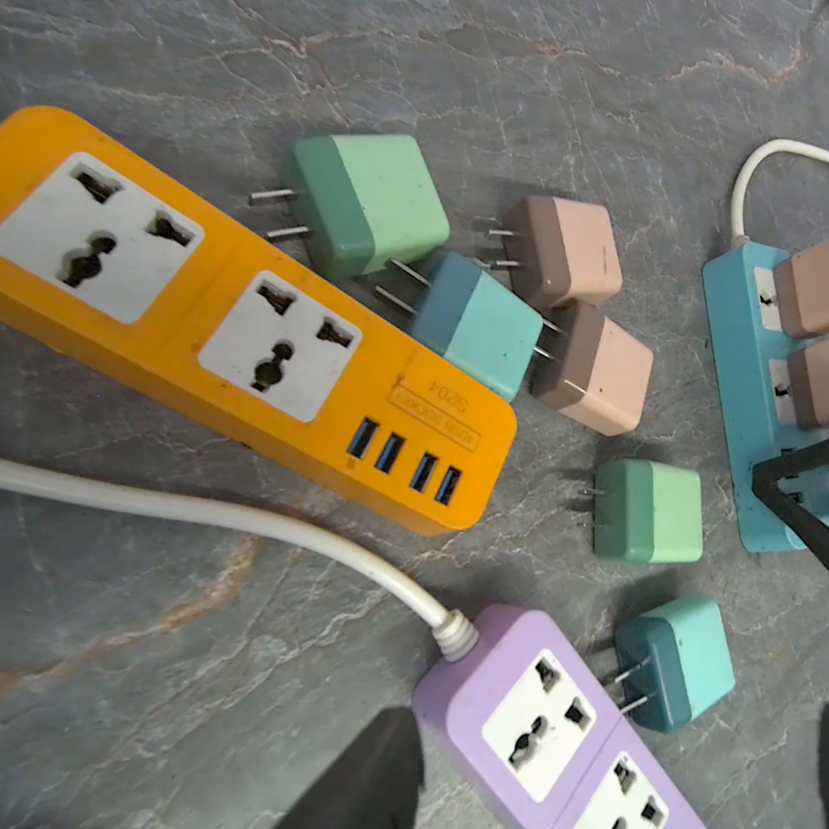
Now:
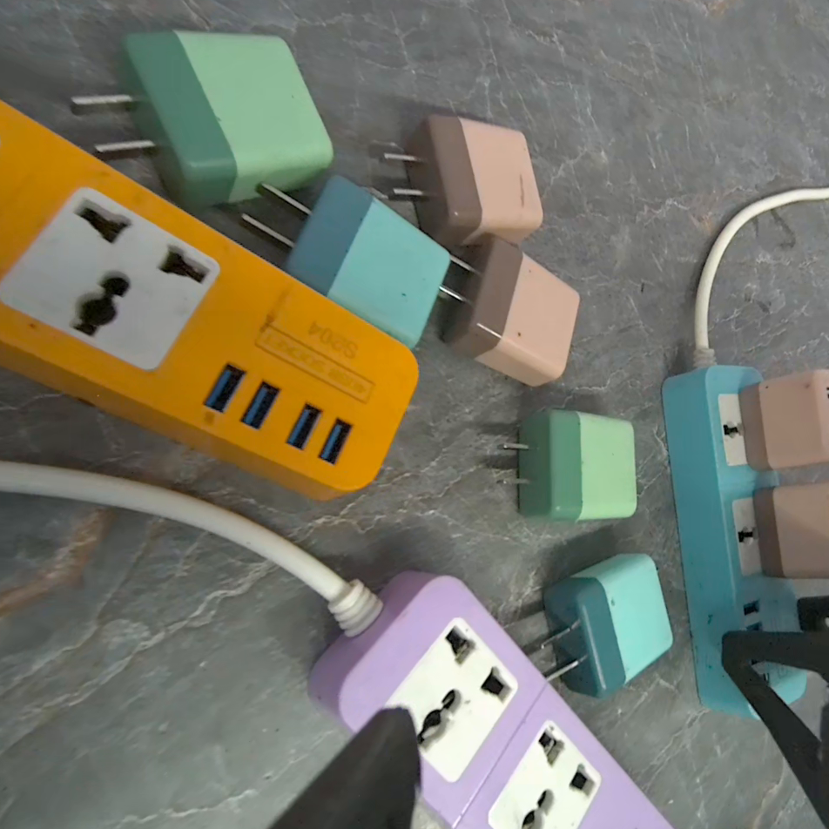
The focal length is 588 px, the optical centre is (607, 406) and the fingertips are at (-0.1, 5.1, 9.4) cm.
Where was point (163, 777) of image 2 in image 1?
[292, 778]
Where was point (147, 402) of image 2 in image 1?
[304, 449]
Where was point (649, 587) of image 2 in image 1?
[713, 629]
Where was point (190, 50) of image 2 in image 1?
[342, 150]
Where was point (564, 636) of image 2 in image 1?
[635, 672]
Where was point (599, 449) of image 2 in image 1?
[669, 497]
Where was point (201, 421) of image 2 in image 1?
[344, 466]
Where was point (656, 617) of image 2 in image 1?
[719, 659]
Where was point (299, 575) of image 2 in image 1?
[408, 602]
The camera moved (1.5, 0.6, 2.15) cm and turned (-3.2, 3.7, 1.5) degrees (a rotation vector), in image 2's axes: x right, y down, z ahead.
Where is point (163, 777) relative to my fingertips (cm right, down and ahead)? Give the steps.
In image 1: (292, 778)
Lens distortion: small
Without the rotation = (292, 778) rotated by (3.2, -3.7, -1.5) degrees = (263, 754)
Disparity in x = 263 − 163 = 100 px
Pixels from centre = 263 − 607 = -344 px
Depth = (focal length × move right − pixels from centre × move ahead) ÷ disparity = (588 × 1.5 − (-344) × 2.15) ÷ 100 = (882 − (-739.6)) ÷ 100 = 1621.6 ÷ 100 = 16.2 cm
Right of the camera ≈ -12.3 cm
Down from the camera ≈ 9.6 cm
From the fingertips = (right, down, depth) − fingertips = (-12.3, 9.6, 16.2) − (-0.1, 5.1, 9.4) = (-12.2, 4.5, 6.8) cm
Between the fingers? no
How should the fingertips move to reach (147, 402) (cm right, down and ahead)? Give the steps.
In image 1: (304, 449)
Lens distortion: small
Without the rotation = (304, 449) rotated by (3.2, -3.7, -1.5) degrees = (256, 426)
Disparity in x = 256 − 147 = 109 px
Pixels from centre = 256 − 607 = -351 px
Depth = (focal length × move right − pixels from centre × move ahead) ÷ disparity = (588 × 1.5 − (-351) × 2.15) ÷ 109 = (882 − (-754.65)) ÷ 109 = 1636.65 ÷ 109 = 15.0 cm
Right of the camera = (x − centre x) × depth ÷ focal length = (147 − 607) × 15.0 ÷ 588 = -11.7 cm
Down from the camera = (y − centre y) × depth ÷ focal length = (402 − 406) × 15.0 ÷ 588 = -0.1 cm
From the fingertips = (right, down, depth) − fingertips = (-11.7, -0.1, 15.0) − (-0.1, 5.1, 9.4) = (-11.6, -5.2, 5.6) cm
Between the fingers? no
